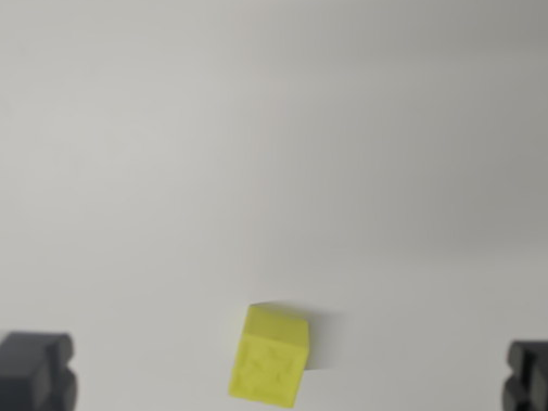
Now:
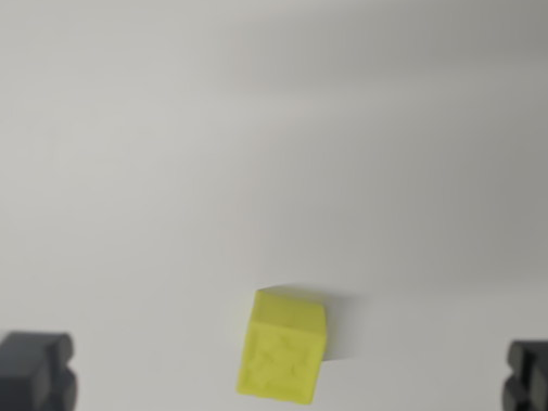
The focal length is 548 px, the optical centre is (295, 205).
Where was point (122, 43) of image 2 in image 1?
[139, 86]
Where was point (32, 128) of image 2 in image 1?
[56, 156]
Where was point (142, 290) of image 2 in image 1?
[147, 301]
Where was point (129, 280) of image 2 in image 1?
[136, 292]
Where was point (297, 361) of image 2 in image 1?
[282, 370]
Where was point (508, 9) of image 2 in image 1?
[476, 69]
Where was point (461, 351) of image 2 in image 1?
[429, 365]
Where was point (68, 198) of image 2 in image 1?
[85, 218]
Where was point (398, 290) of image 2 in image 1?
[375, 308]
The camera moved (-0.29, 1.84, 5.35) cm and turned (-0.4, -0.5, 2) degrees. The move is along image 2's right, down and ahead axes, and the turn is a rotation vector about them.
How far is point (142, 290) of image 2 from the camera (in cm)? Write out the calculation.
Match in image 1: (147, 301)
Lens distortion: small
With the camera's turn undone = (147, 301) rotated by (0.4, 0.5, -2) degrees = (156, 302)
Shift in x = 156 - 142 = 14 px
Pixels from centre = 156 - 295 = -139 px
Depth = (focal length × move right - pixels from centre × move ahead) / shift = (548 × (-0.29) - (-139) × 5.35) / 14 = (-158.92 - (-743.65)) / 14 = 584.73 / 14 = 41.8 cm
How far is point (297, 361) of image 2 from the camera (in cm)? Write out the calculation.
Match in image 1: (282, 370)
Lens distortion: small
With the camera's turn undone = (282, 370) rotated by (0.4, 0.5, -2) degrees = (292, 366)
Shift in x = 292 - 297 = -5 px, too small to triangulate
Estimated depth ≈ 38.1 cm
